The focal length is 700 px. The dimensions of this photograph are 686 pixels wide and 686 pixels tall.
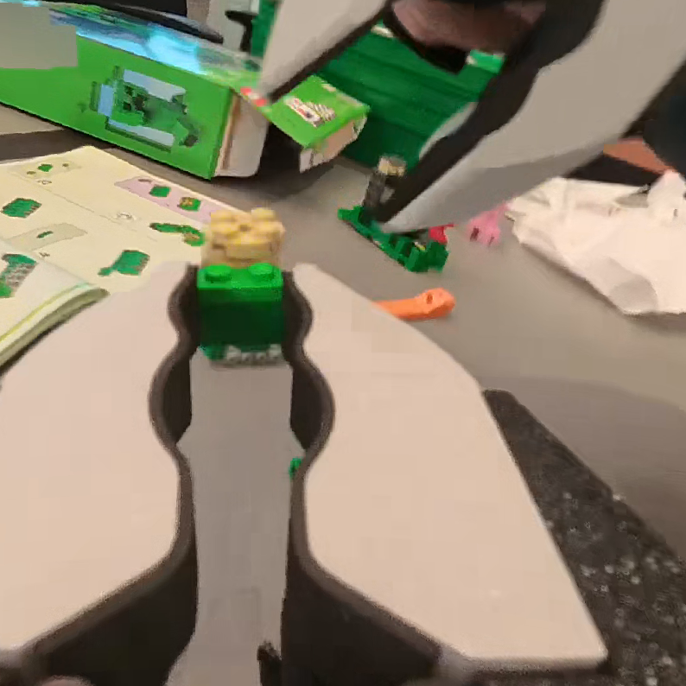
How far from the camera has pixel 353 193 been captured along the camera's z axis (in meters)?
0.65

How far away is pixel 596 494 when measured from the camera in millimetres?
86

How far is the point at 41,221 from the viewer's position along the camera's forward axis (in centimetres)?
38.8

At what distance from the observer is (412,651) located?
6.8cm

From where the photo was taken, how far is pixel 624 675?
0.07 m

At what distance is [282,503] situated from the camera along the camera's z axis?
260mm
